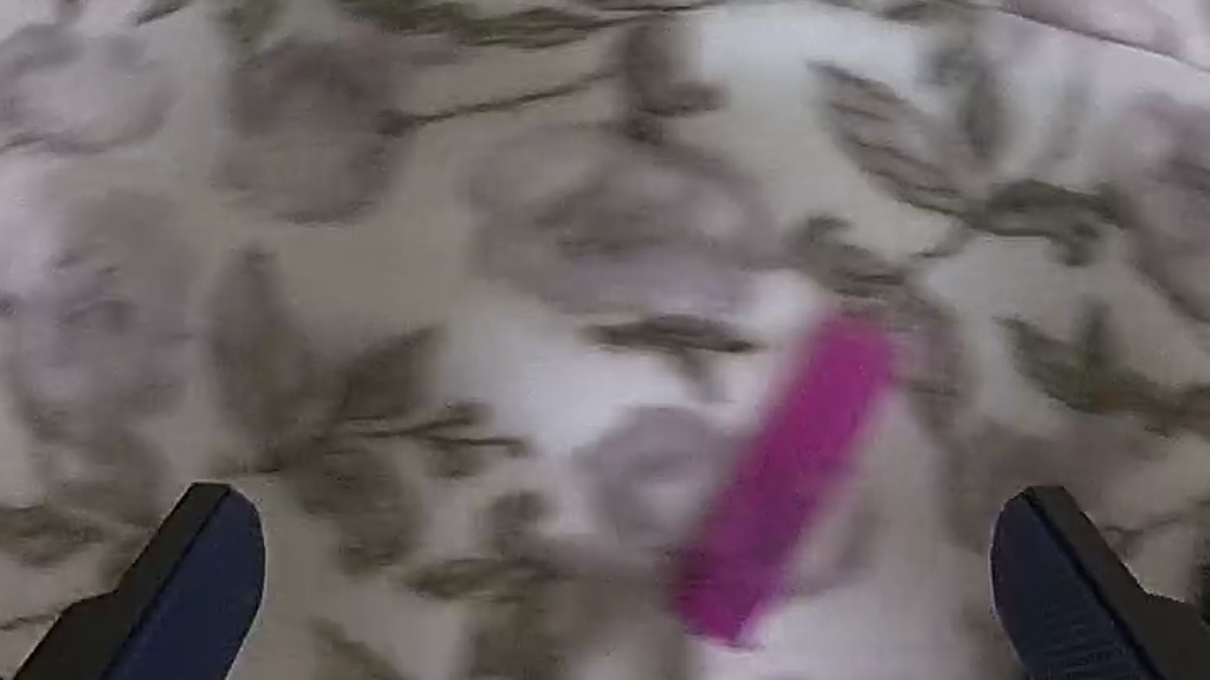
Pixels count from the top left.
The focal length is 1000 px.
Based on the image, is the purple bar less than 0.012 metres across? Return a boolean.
false

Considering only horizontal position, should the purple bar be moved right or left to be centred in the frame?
left

